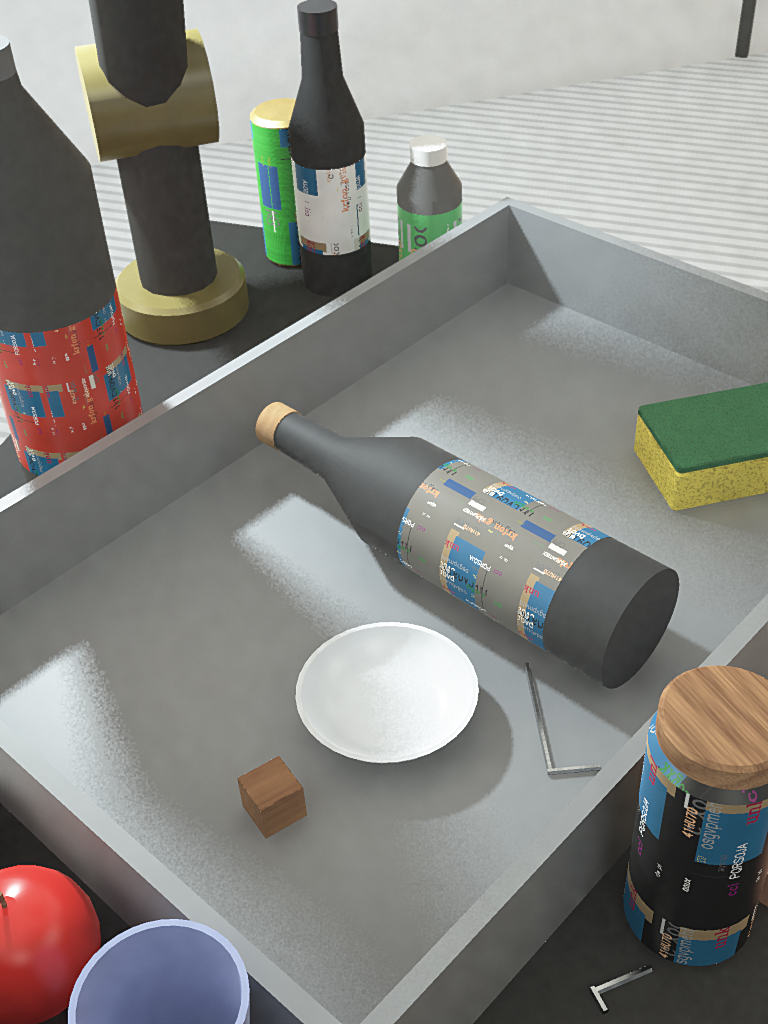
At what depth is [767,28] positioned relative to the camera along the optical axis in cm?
342.8

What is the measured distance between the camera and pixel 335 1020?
1.654 ft

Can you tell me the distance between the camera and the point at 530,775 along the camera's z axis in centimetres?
67.8

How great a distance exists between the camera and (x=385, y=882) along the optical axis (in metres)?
0.632

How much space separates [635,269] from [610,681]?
15.06 inches

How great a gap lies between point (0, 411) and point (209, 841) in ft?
6.067

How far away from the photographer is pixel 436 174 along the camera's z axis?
0.998 m

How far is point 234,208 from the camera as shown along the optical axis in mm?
2922

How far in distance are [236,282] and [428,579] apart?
0.370 m

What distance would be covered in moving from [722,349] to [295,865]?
51.7 cm

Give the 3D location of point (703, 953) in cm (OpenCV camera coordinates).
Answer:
(14.8, 20.4, 58.1)

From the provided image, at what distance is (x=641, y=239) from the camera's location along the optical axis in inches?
107.61

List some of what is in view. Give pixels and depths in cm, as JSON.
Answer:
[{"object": "bowl", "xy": [387, 692], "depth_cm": 72.1}, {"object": "bottle", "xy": [328, 161], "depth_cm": 97.8}]

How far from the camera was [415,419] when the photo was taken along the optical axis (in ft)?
3.021

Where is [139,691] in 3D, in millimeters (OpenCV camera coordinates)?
(-143, 105, 735)

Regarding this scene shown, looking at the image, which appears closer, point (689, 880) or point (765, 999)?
point (689, 880)

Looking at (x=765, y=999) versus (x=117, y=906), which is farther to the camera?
(x=117, y=906)
